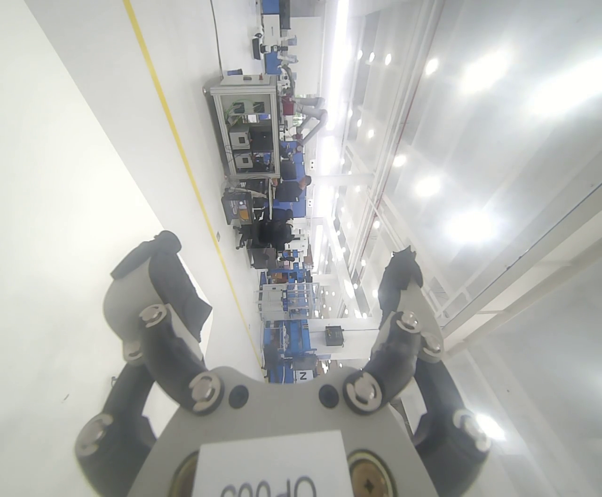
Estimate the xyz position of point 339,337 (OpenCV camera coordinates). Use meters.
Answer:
(1.458, 2.659, 6.146)

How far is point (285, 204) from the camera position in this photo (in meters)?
4.004

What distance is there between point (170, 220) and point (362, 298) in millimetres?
6455

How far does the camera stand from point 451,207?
388.3 centimetres

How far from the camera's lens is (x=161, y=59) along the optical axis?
1.727 meters

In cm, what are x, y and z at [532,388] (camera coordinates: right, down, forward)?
(403.8, 236.2, 348.7)

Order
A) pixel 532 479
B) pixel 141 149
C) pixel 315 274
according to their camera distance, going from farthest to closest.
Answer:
1. pixel 315 274
2. pixel 532 479
3. pixel 141 149

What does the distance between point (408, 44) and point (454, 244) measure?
383.1cm

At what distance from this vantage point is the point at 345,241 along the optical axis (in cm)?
675.2

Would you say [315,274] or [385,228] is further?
[315,274]

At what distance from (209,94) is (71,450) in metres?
3.311

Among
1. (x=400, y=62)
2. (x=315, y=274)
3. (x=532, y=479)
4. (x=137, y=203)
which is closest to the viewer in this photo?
(x=137, y=203)

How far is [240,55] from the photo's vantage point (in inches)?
140.22

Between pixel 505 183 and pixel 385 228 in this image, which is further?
pixel 385 228

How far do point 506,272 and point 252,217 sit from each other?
4.286 meters

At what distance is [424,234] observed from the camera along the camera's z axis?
183.16 inches

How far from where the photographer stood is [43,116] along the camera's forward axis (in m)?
0.294

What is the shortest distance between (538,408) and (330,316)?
4431mm

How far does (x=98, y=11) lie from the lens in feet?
3.878

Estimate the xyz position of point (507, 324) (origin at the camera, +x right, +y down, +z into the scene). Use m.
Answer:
(4.170, 1.493, 4.019)

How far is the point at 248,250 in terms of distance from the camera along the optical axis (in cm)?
458.7

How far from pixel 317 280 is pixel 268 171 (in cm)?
416.2

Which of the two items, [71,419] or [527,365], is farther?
[527,365]
